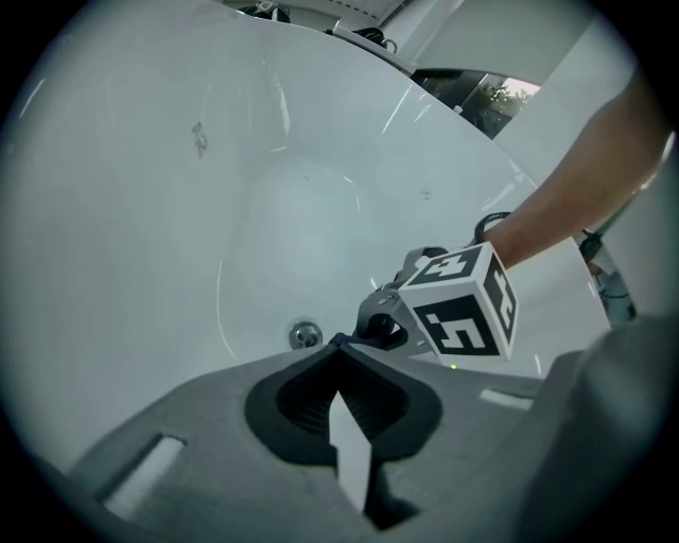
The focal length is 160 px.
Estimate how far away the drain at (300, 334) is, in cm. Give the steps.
Physical size ≈ 6.4 cm
Edge pixels: (289, 337), (320, 331)
Size in pixels = √((320 − 289)² + (337 − 331)²) = 32 px
Distance from the camera = focal length × physical size ÷ size in pixels = 160 × 6.4 ÷ 32 = 32.0 cm
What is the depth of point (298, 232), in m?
0.414
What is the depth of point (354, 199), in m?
0.558
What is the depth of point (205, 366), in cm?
19.8
